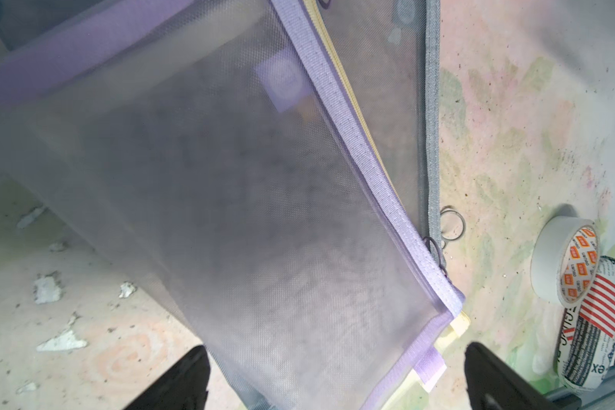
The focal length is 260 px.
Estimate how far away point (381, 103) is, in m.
0.175
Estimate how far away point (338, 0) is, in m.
0.153
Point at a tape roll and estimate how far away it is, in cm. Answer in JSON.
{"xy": [557, 242], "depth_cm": 27.0}
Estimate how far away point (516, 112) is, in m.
0.239
